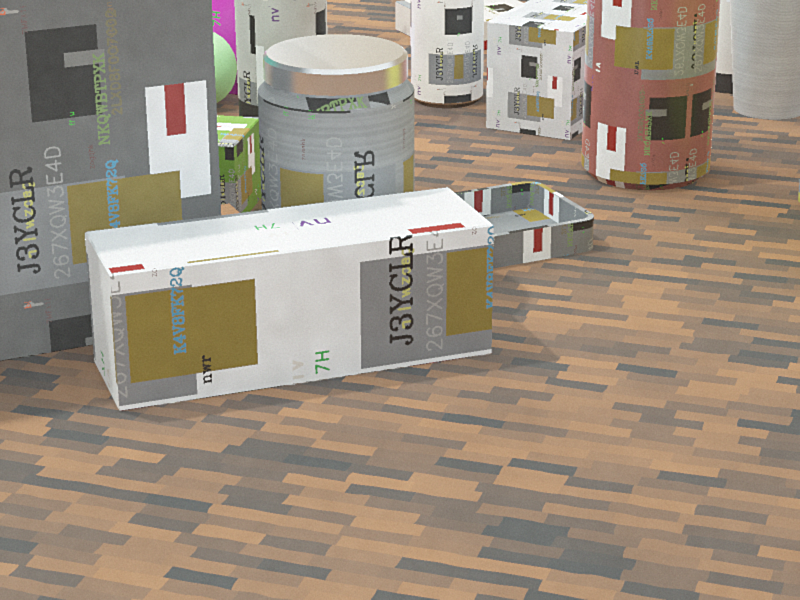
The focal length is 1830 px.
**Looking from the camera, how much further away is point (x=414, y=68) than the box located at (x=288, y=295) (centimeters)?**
45.6 cm.

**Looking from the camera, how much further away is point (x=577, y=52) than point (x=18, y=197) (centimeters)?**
34.6 cm.

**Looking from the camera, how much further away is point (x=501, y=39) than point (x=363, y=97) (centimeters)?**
33.1 cm.

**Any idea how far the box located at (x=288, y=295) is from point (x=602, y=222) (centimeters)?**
29.3 cm.

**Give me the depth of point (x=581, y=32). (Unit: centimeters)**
124.1 cm.

